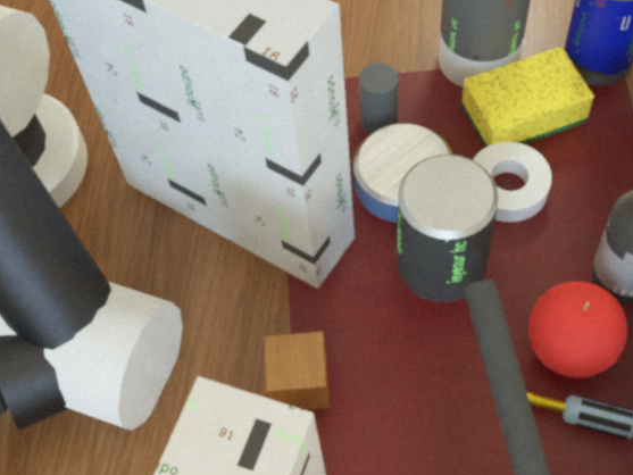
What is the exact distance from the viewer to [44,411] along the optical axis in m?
0.718

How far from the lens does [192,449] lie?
0.530 m

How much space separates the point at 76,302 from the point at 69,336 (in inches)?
1.02

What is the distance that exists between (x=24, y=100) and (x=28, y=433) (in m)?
0.259

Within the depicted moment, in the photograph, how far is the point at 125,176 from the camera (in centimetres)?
86.4

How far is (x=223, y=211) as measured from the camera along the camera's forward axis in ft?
2.618

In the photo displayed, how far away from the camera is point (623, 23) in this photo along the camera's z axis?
82.5 cm

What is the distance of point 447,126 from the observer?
0.885 meters

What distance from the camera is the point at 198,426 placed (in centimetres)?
53.6

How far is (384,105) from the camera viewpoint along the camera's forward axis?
2.775 ft

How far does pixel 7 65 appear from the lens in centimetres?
74.2

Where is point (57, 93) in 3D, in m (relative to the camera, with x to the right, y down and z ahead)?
(-0.244, -0.135, 0.934)

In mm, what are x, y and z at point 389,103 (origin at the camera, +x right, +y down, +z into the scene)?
(63, -115, 847)

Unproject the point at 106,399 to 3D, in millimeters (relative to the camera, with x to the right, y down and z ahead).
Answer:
(-149, 115, 701)
